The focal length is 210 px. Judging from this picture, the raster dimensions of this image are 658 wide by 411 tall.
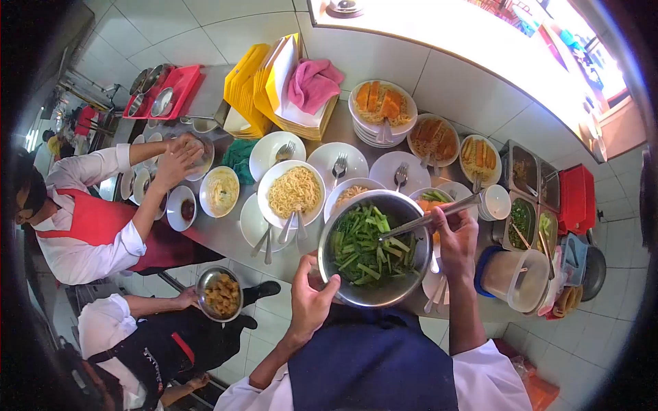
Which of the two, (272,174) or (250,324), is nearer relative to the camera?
(272,174)

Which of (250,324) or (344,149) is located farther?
(250,324)

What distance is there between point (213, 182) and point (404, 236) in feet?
1.954

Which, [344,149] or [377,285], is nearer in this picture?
[377,285]

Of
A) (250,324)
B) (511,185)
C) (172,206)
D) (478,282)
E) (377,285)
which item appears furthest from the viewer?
(250,324)

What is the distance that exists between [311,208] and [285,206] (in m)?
0.066

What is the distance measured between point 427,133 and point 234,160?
1.988ft

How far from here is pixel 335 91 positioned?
1.607 feet

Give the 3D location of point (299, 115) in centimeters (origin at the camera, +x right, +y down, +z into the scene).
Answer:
(-9.1, -22.2, 52.3)

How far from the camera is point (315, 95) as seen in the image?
504 mm

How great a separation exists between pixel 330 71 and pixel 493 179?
1.910 feet

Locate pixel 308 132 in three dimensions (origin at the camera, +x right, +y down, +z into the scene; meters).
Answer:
(-0.068, -0.181, 0.545)

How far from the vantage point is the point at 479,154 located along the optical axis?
524 mm

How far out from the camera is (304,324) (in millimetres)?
291

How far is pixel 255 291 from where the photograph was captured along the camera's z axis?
4.412ft

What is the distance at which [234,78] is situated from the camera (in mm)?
392

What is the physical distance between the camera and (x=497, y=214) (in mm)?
472

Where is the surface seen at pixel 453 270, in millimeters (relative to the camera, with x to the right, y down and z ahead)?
(203, 120, 301)

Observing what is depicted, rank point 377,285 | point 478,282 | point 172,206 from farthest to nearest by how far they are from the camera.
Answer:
point 172,206 → point 478,282 → point 377,285

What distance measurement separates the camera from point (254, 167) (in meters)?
0.588

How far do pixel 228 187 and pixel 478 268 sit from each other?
2.788ft

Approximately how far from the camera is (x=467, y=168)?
0.554 m

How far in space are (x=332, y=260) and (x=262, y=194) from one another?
25.1cm
